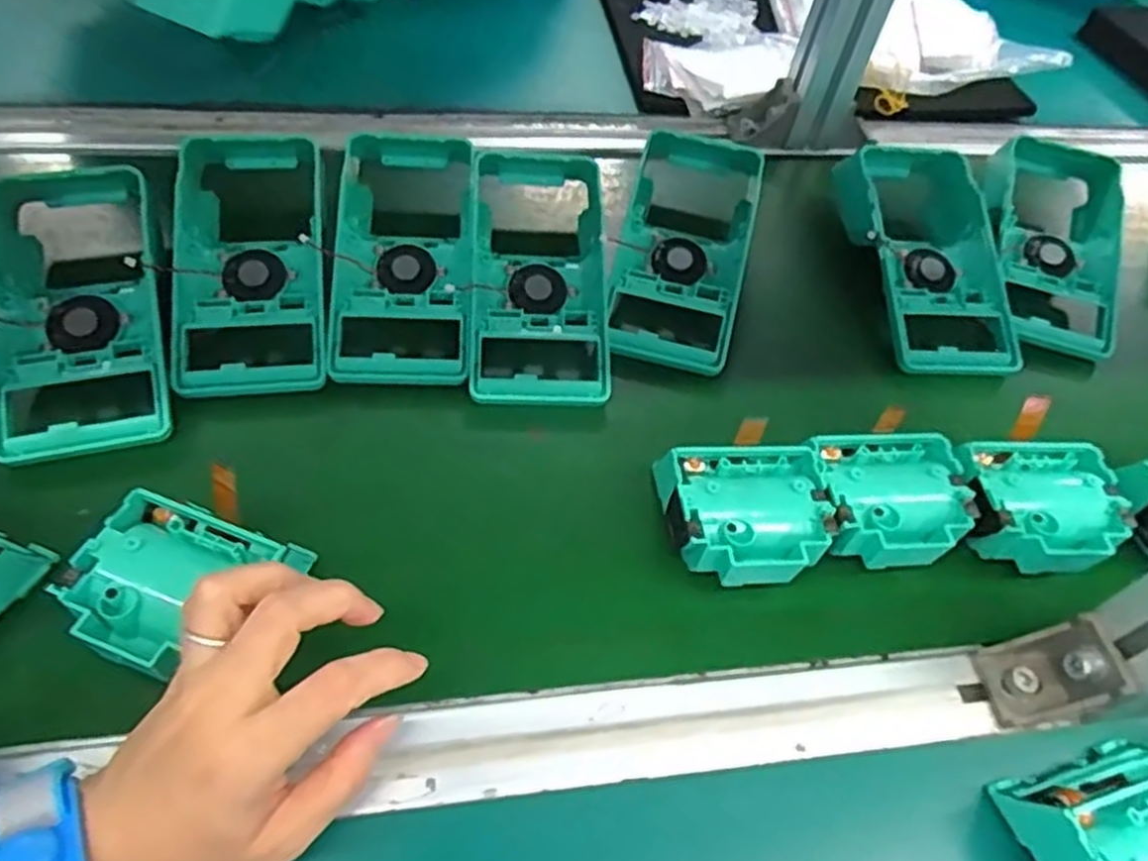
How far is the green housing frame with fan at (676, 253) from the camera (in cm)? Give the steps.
Edges: (706, 137), (658, 364)
Physical size ≈ 15.1 cm
Size in pixels = √((706 − 658)² + (364 − 137)²) = 232 px
Focal length ≈ 780 px
Depth = focal length × physical size ÷ size in pixels = 780 × 15.1 ÷ 232 = 50.8 cm
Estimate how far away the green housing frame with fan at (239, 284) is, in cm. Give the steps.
Edges: (249, 137), (247, 395)
Physical size ≈ 15.4 cm
Size in pixels = √((249 − 247)² + (395 − 137)²) = 258 px
Depth = focal length × physical size ÷ size in pixels = 780 × 15.4 ÷ 258 = 46.6 cm
